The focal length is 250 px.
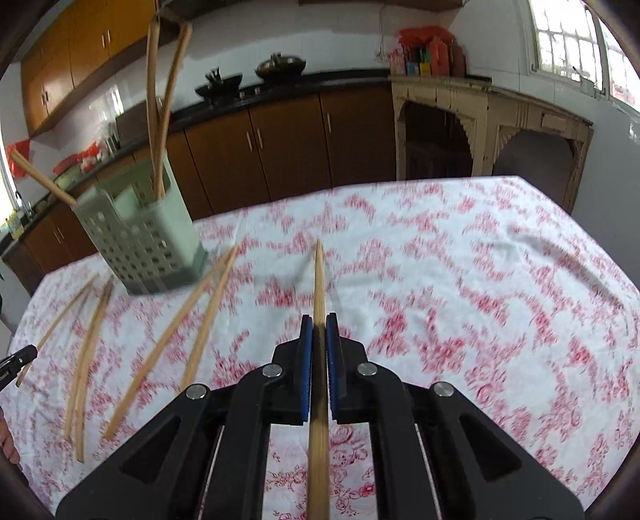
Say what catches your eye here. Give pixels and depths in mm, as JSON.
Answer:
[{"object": "cream wooden side table", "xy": [488, 124], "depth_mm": 500}]

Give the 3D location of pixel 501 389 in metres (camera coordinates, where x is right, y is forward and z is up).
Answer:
(0.133, 0.125, -0.095)

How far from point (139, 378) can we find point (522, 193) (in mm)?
614

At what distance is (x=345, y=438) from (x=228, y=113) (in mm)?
1373

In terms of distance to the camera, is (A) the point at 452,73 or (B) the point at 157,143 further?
(A) the point at 452,73

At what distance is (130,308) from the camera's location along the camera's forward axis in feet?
0.778

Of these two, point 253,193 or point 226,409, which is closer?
point 226,409

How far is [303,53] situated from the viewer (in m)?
1.290

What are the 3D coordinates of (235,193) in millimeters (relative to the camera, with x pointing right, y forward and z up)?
(-499, 1376, 397)

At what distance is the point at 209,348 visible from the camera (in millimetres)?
191

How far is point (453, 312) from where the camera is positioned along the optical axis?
0.610 feet

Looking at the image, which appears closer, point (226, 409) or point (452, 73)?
point (226, 409)

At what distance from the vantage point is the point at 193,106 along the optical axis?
54.37 inches

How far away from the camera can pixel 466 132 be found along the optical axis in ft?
1.995

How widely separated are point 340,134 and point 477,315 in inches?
50.78

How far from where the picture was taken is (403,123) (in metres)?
1.127

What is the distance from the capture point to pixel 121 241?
7.86 inches

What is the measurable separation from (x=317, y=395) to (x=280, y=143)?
1.342 meters
